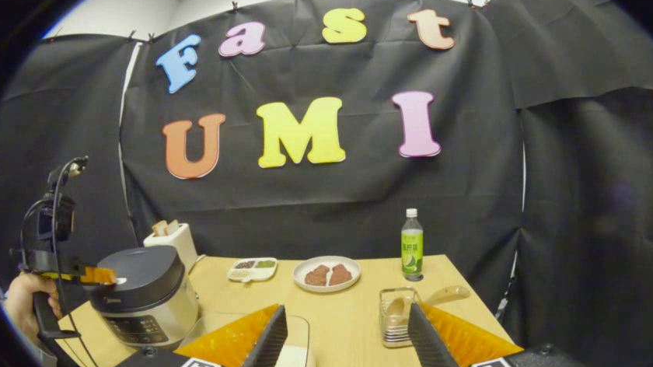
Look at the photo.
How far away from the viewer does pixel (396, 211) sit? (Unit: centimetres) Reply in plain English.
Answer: Pixel (396, 211) appears at a camera distance of 93.4cm.
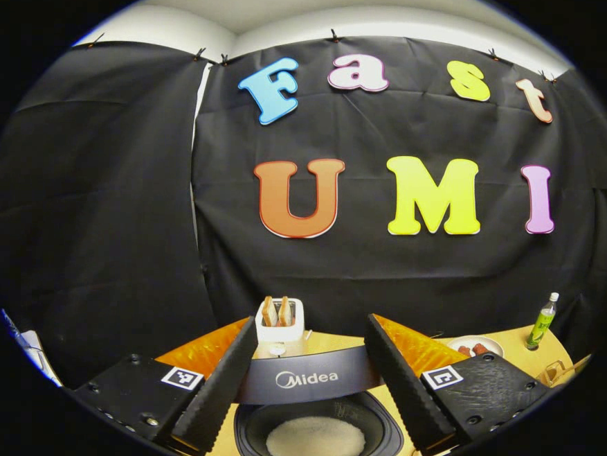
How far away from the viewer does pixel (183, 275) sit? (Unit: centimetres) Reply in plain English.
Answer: Pixel (183, 275) appears at a camera distance of 74.7cm.
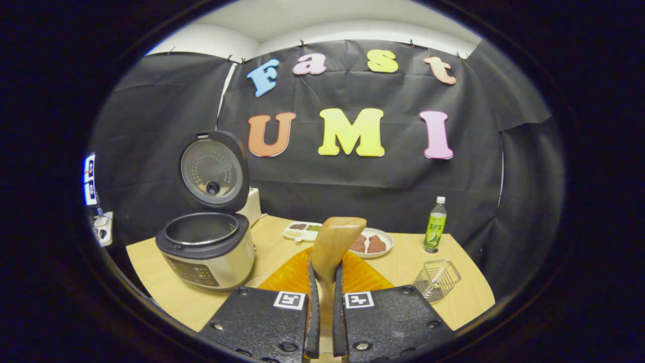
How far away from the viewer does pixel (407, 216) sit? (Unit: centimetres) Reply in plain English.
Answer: Pixel (407, 216) appears at a camera distance of 74.2cm.
